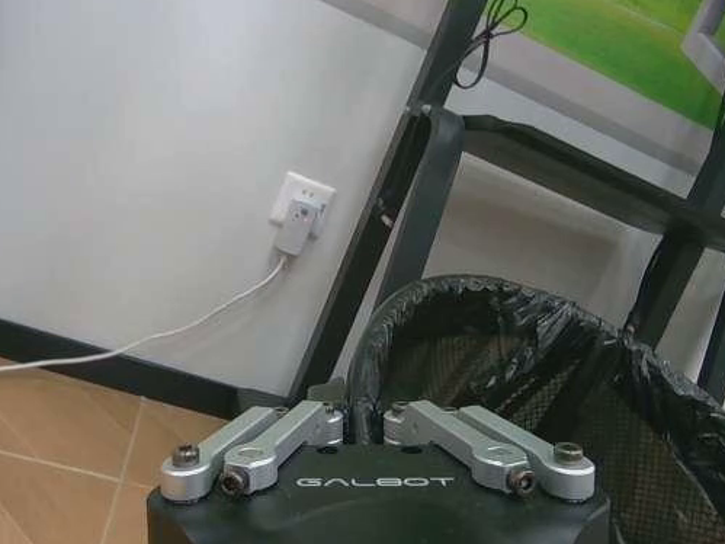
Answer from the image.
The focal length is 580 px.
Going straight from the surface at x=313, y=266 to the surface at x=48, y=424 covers 45 cm.
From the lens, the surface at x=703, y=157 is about 106 cm away.
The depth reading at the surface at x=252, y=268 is 92 cm.
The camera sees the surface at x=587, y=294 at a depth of 108 cm.
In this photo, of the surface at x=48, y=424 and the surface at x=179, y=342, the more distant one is the surface at x=179, y=342.
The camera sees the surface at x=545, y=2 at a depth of 92 cm.
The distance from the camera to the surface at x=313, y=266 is 94 cm.
